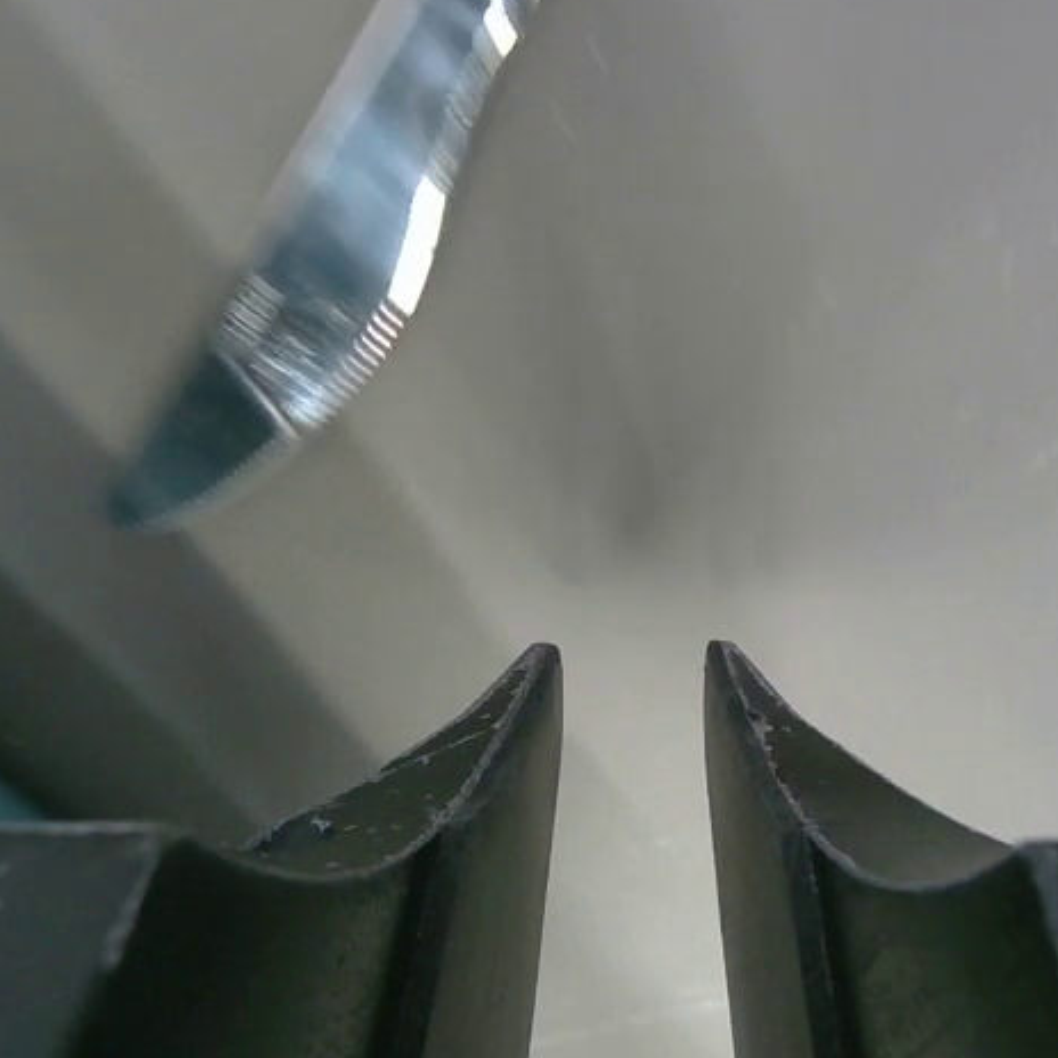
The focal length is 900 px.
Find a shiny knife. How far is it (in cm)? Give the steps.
Pixel: (327, 293)
Opposite edges: (270, 223), (415, 299)
Apparent size = √((415 − 270)² + (299 − 223)²) = 164 px
Real size ≈ 2.4 cm
Distance = focal length × real size ÷ apparent size = 900 × 2.4 ÷ 164 = 13.2 cm
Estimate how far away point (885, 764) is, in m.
0.182
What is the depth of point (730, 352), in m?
0.140
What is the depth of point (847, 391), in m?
0.142
